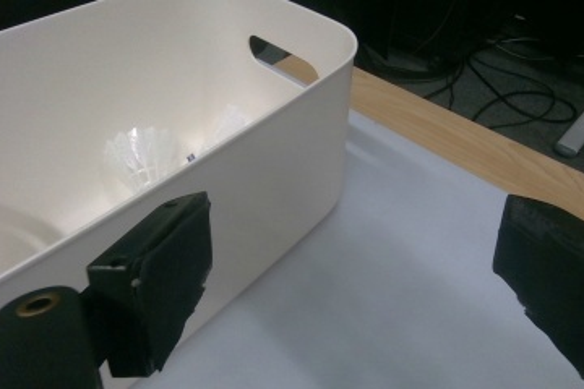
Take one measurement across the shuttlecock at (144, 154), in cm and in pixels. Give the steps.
Actual size ≈ 5.5 cm
Edges: (114, 169), (175, 139)
Apparent size = sqrt((175 - 114)^2 + (169 - 139)^2) = 68 px
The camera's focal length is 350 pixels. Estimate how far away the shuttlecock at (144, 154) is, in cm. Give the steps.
Distance from the camera = focal length * actual size / apparent size = 350 * 5.5 / 68 = 28.3 cm
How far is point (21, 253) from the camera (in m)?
0.272
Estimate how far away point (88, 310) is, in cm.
6.0
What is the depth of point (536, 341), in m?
0.237
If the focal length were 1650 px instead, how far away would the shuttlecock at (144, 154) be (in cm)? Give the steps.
Distance from the camera = focal length * actual size / apparent size = 1650 * 5.5 / 68 = 133.5 cm
